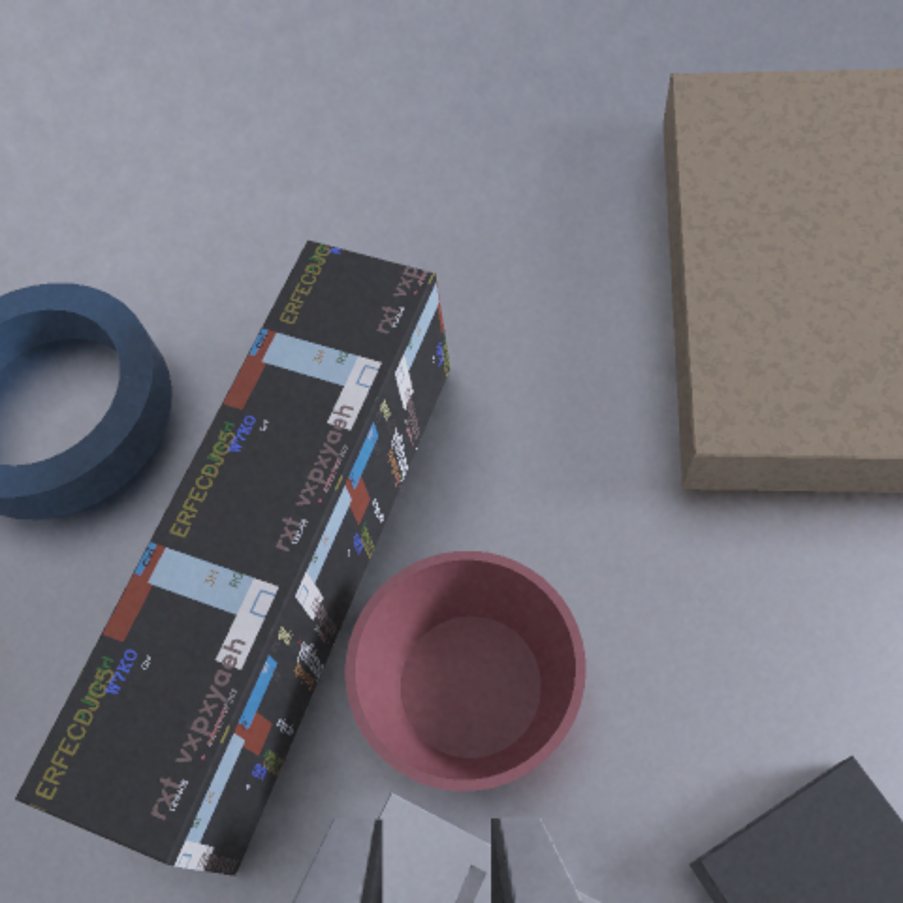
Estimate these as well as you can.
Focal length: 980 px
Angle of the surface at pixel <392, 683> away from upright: 22°
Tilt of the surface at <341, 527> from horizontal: 90°
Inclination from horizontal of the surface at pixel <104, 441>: 1°
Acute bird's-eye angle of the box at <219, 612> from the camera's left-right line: 70°
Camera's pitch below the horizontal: 64°
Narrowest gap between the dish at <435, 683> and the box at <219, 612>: 15 millimetres
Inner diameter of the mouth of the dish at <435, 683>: 76 millimetres
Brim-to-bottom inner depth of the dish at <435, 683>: 32 millimetres
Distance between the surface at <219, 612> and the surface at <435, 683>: 93 millimetres
